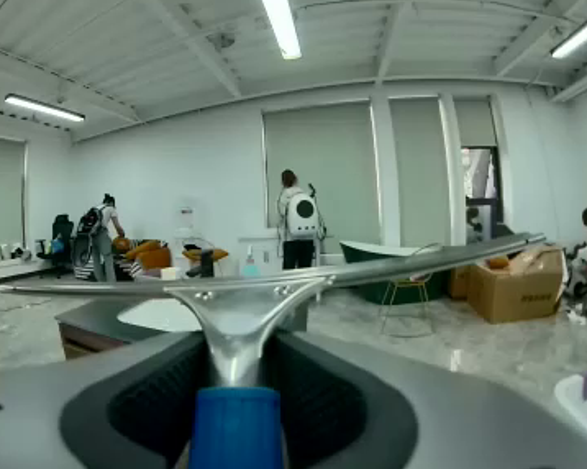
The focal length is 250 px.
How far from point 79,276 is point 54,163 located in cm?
234.1

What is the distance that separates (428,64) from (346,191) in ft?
6.415

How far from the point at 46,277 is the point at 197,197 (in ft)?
10.311

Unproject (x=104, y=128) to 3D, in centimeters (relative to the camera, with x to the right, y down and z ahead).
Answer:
(-335.9, -189.7, 337.9)

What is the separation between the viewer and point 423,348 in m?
1.791

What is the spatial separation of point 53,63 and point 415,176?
4.621 m

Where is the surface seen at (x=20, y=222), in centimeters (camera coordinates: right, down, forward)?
(-476.8, -9.3, 276.5)

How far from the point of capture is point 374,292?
278.5 centimetres

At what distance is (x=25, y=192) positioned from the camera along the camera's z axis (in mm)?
2738

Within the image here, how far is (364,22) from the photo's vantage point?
76.08 inches

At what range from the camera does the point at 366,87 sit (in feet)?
9.980

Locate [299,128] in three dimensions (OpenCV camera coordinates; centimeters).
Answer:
(11.5, -146.6, 329.5)

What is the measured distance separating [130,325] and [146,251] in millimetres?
2916

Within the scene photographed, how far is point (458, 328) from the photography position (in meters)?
1.999

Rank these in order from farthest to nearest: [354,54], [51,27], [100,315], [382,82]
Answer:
[382,82]
[354,54]
[51,27]
[100,315]

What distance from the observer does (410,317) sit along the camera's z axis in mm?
2345

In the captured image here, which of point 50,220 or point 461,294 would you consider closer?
point 461,294

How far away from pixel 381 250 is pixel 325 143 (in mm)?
1579

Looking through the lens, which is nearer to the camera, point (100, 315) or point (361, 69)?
point (100, 315)

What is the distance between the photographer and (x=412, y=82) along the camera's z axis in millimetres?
2944

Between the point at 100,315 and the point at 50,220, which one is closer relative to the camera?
the point at 100,315

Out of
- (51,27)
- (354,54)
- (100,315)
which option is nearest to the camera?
(100,315)

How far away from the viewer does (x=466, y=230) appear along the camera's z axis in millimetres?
3083
